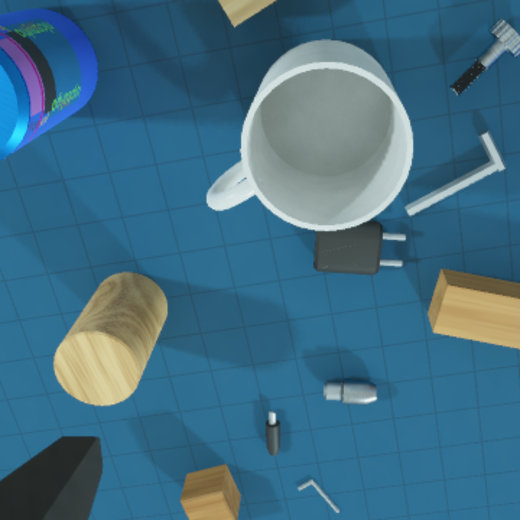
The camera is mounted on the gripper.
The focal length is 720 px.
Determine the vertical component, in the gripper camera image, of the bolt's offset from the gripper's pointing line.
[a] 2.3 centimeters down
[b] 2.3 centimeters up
[b] 2.3 centimeters up
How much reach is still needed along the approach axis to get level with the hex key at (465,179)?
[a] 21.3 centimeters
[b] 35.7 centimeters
[b] 35.7 centimeters
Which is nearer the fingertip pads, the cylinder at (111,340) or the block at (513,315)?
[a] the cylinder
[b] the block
[a] the cylinder
